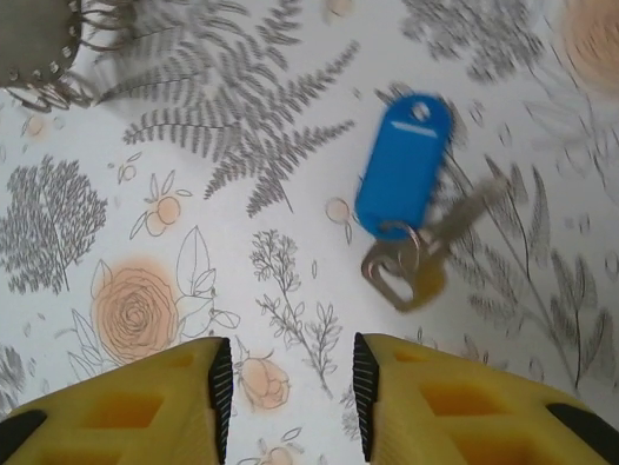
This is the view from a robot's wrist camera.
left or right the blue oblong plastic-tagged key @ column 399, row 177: Right.
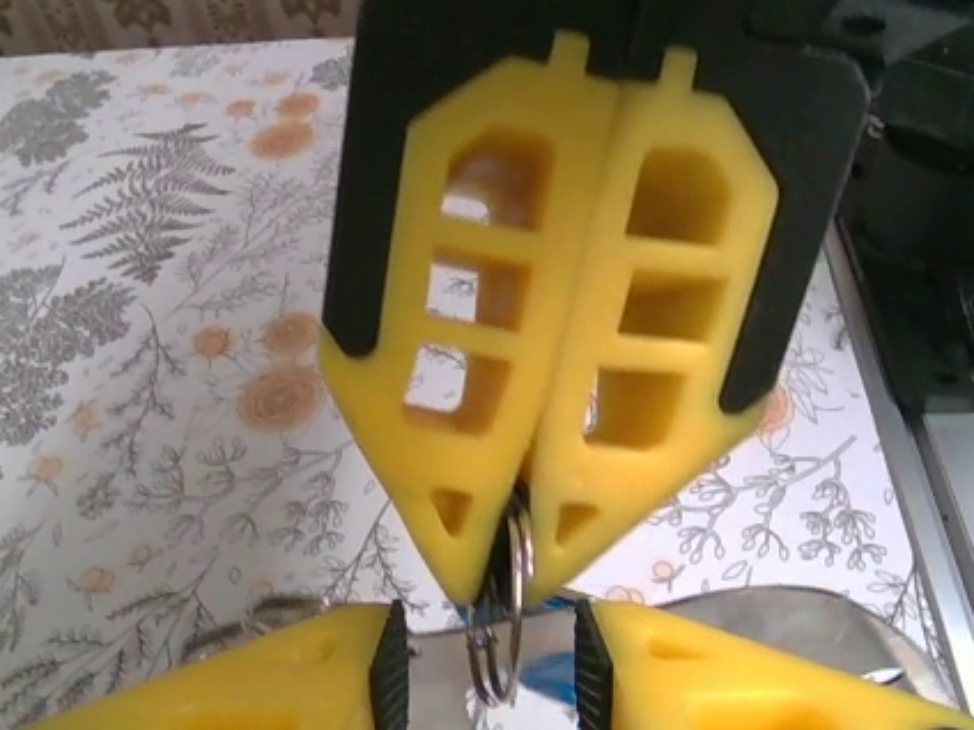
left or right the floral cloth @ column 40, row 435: Left.
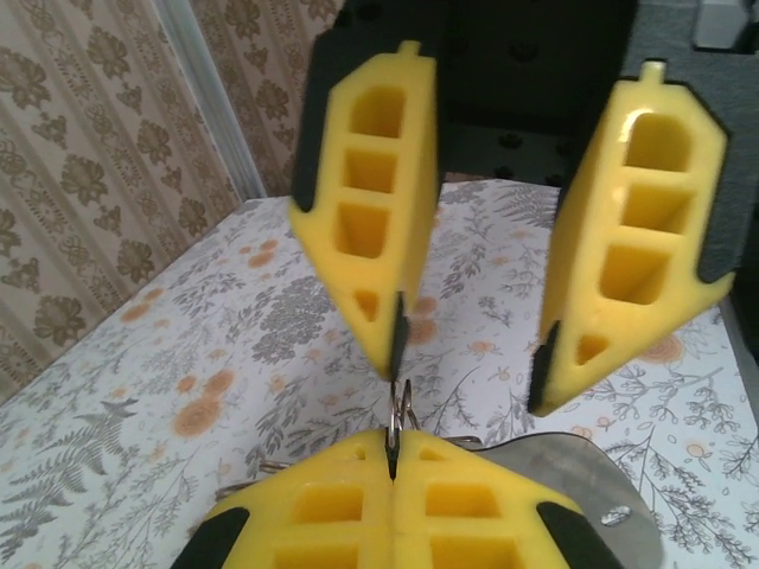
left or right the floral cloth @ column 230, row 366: Left.
